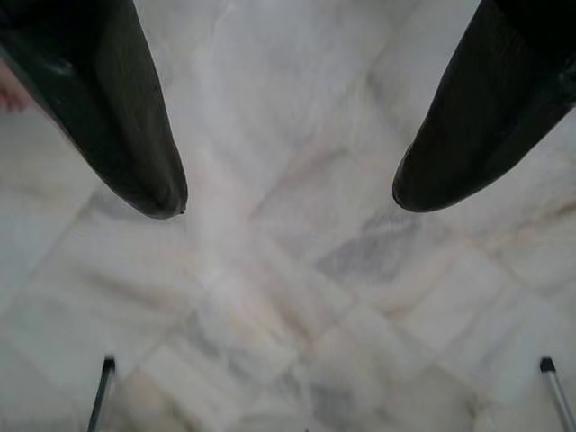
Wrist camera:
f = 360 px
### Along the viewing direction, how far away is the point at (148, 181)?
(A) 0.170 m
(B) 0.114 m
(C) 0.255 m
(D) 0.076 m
(D) 0.076 m

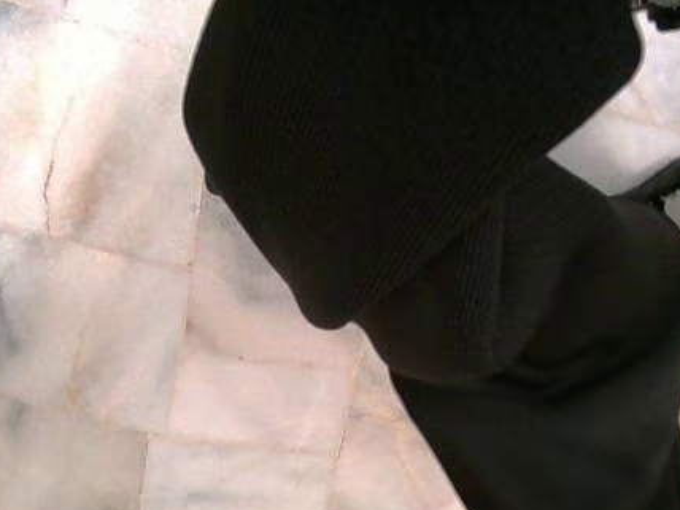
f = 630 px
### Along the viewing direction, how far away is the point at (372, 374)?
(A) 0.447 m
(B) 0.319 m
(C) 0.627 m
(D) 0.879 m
(D) 0.879 m

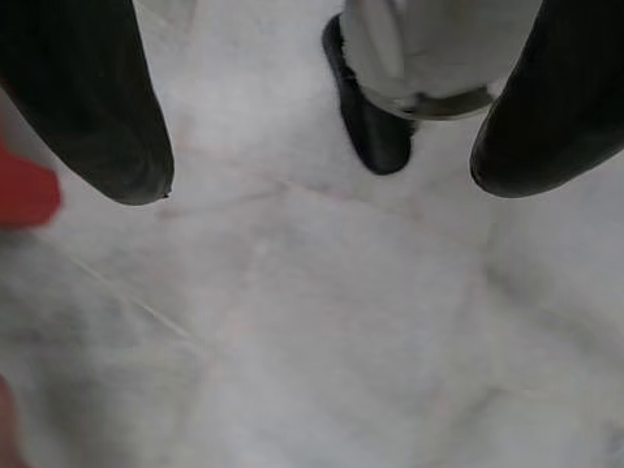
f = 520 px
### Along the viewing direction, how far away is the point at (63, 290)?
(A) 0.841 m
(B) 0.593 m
(B) 0.593 m

